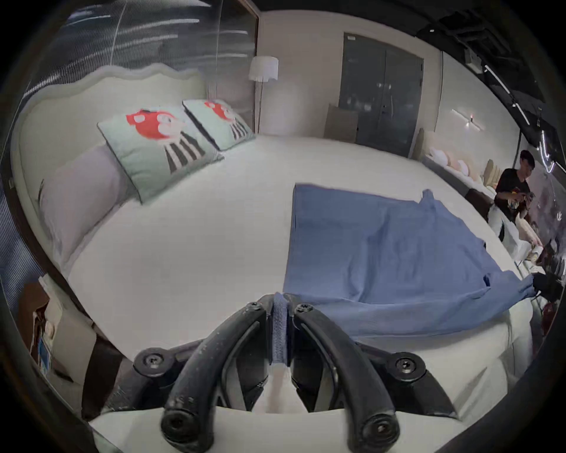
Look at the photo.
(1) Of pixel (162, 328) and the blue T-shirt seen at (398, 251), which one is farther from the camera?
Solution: the blue T-shirt seen at (398, 251)
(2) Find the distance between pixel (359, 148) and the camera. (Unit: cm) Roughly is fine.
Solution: 109cm
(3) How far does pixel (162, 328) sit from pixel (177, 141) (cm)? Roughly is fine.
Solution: 57cm
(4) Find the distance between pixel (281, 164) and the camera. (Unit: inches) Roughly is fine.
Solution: 25in
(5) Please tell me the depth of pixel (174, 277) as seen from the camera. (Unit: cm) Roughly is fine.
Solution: 22cm
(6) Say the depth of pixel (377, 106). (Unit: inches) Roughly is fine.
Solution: 78in
